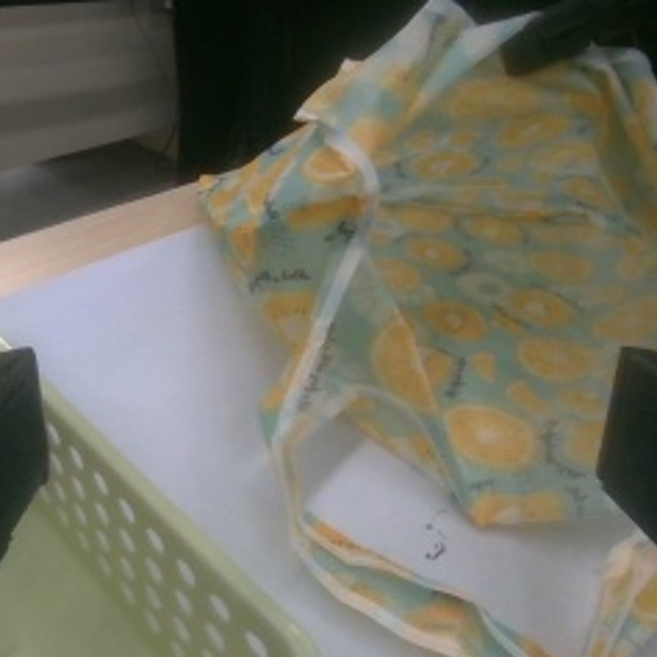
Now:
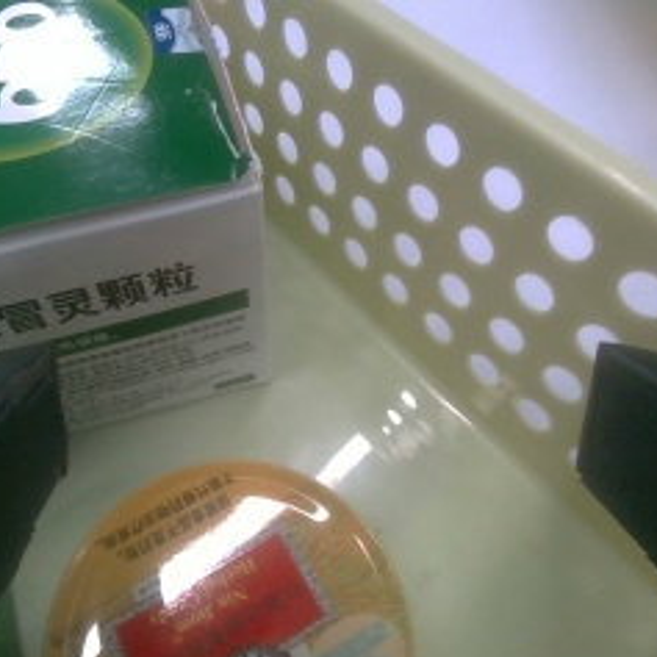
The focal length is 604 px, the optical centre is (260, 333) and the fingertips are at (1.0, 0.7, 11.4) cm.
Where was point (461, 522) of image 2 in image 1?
[46, 615]
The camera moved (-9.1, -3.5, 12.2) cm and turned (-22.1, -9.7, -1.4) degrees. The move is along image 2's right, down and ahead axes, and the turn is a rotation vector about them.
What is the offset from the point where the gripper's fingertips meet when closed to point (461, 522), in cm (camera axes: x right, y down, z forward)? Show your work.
Same point in image 1: (46, 615)
Lens distortion: small
With the camera's turn undone = (46, 615) rotated by (22.1, 9.7, 1.4) degrees = (167, 354)
Parallax in x = 167 - 461 = -294 px
Pixels from centre = 167 - 260 = -93 px
Depth = (focal length * move right - pixels from centre * move ahead) / parallax = (604 * (-9.1) - (-93) * 12.2) / (-294) = (-5496.4 - (-1134.6)) / (-294) = -4361.8 / (-294) = 14.8 cm
Right of the camera = (x - centre x) * depth / focal length = (461 - 260) * 14.8 / 604 = 4.9 cm
Down from the camera = (y - centre y) * depth / focal length = (522 - 333) * 14.8 / 604 = 4.6 cm
Offset = (right, down, depth) - fingertips = (4.9, 4.6, 14.8) - (1.0, 0.7, 11.4) = (3.9, 3.9, 3.4) cm
Between the fingers? no
